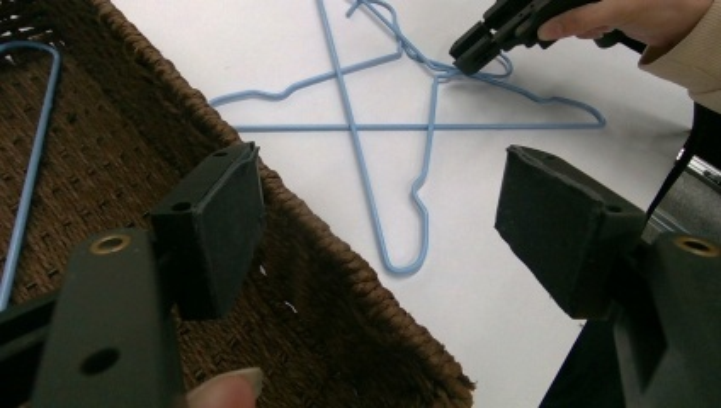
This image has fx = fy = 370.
The point at (48,169) — depth?
24.2 centimeters

Work out how far the point at (412,279) is from the camera's viewpoint.
25.3 centimeters

Can you tell how far the point at (182,124) is from the camera?
17.0 centimeters

Less than 20 centimeters from the camera: is that where the point at (463,194) is? Answer yes or no.
No

Would the point at (562,322) be more than 60 centimeters from the camera in this shot? Answer yes or no.
No

